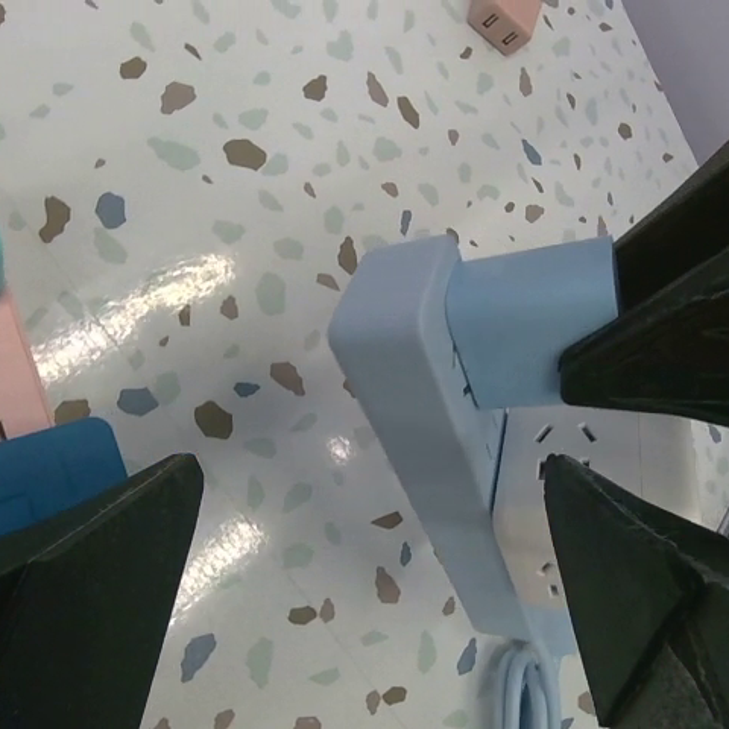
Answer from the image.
After exchanging the two side halves of this picture, would the right half contain the pink USB plug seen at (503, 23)?
A) no B) yes
A
Is 'go left' good advice for getting the gripper to the pink USB plug, judging by the camera view?
A) yes B) no
B
